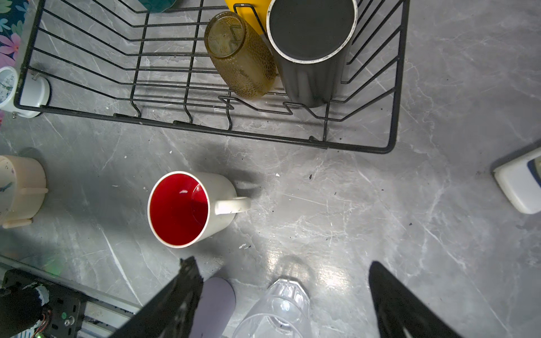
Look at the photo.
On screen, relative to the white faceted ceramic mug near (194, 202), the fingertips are lower.
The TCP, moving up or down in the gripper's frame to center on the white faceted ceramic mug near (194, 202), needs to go 4 in down.
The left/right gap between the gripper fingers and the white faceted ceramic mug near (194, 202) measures 5 in left.
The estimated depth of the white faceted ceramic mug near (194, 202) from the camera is 12 in.
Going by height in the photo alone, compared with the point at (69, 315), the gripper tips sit higher.
